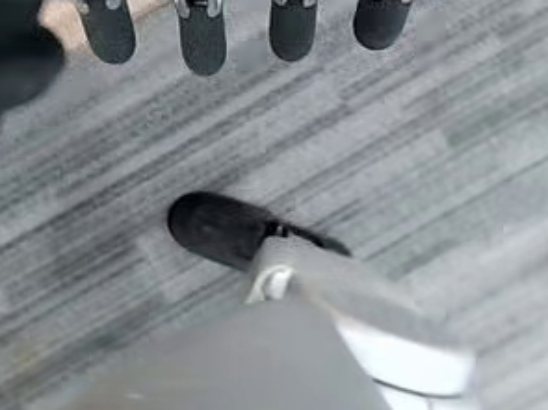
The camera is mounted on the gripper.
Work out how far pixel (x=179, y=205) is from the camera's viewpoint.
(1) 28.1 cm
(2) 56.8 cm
2
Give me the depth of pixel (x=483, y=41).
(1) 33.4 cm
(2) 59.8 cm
2
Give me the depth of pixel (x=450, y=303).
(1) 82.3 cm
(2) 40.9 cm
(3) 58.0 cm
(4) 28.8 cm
3
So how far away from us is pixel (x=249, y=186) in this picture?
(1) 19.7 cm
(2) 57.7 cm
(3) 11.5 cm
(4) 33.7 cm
2
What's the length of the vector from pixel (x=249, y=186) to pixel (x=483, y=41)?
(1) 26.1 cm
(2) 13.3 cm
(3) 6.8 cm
1
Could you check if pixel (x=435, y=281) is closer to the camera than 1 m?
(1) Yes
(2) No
1
